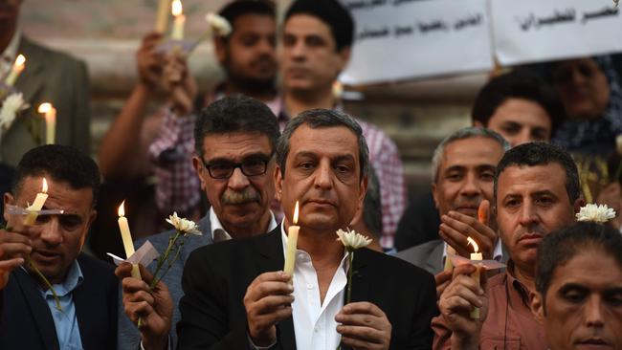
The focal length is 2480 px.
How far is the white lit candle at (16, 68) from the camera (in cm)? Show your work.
Opposite edges: (24, 55), (7, 85)
Real size ~ 15.8 cm
Apparent size = sqrt((24 - 7)**2 + (85 - 55)**2) = 34 px
Depth = focal length * real size / apparent size = 2480 * 15.8 / 34 = 1152.5 cm
